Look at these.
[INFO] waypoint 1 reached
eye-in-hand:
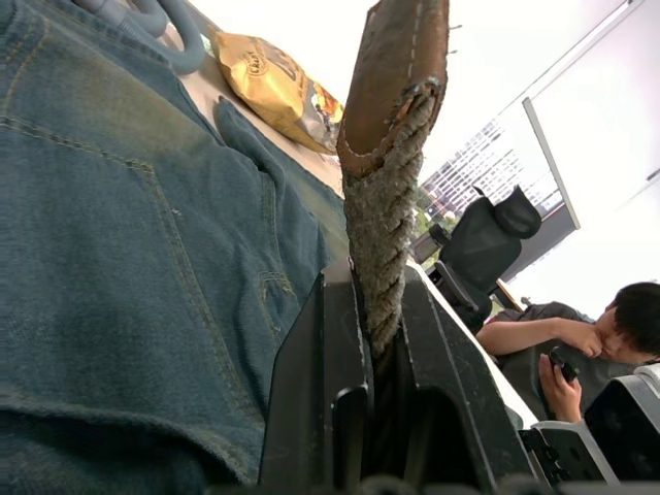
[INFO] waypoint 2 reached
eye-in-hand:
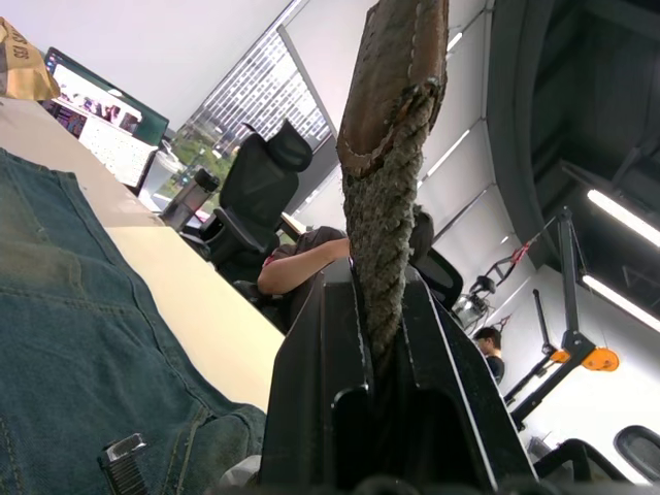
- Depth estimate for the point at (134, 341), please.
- Roughly 33.0cm.
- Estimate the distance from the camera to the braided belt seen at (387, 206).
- The camera is 6.4cm from the braided belt seen at (387, 206).
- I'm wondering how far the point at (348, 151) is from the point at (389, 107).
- ~1.2cm
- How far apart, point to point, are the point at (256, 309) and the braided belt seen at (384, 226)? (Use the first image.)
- I'd say 18.6cm.
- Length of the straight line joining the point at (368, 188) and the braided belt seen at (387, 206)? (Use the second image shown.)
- approx 0.7cm
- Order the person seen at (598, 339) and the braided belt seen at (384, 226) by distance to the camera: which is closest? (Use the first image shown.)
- That would be the braided belt.
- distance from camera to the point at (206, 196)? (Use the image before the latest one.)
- 27.2cm from the camera.
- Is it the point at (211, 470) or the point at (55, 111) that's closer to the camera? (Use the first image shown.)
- The point at (211, 470) is closest.
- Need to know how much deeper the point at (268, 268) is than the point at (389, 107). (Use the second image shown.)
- Approximately 99.6cm.
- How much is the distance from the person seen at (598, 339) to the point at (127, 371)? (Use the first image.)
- It's about 107.7cm.
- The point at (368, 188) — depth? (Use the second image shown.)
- About 7.0cm from the camera.
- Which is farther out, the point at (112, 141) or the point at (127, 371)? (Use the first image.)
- The point at (112, 141) is farther.
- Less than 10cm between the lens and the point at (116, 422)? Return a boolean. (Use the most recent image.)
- false
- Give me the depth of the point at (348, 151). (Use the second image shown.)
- Close to 7.6cm.
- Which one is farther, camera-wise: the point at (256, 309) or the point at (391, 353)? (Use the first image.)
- The point at (256, 309) is deeper.
